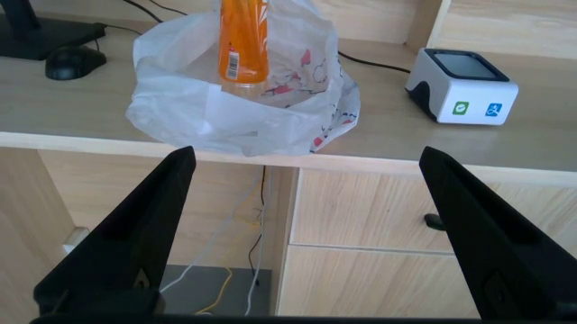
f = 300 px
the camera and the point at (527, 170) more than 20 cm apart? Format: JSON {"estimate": true}
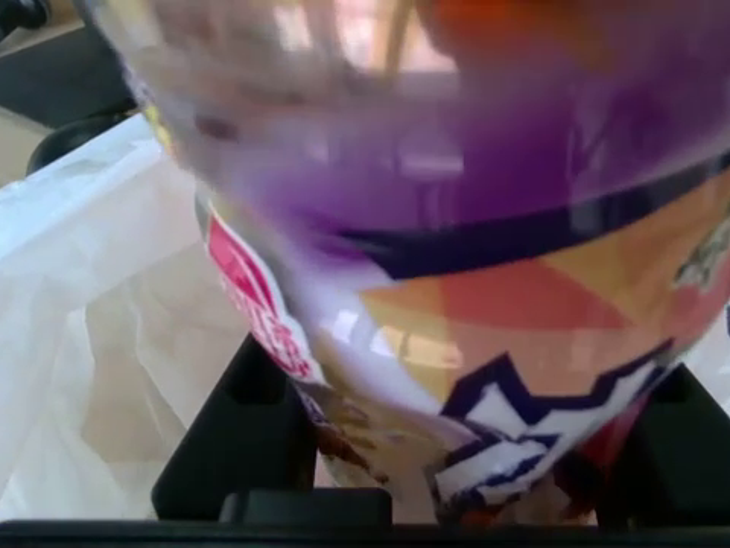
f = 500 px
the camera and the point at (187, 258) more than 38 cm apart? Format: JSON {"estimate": false}
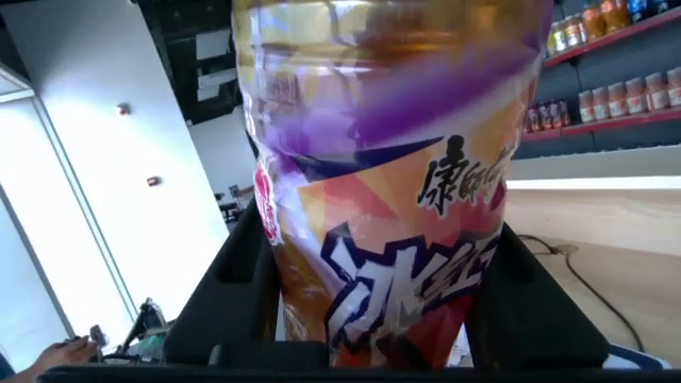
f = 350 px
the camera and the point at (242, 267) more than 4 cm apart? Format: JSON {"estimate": true}
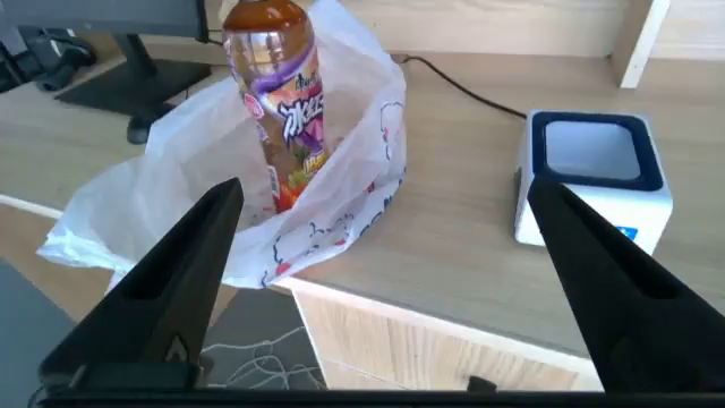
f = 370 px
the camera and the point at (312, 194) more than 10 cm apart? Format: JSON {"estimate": true}
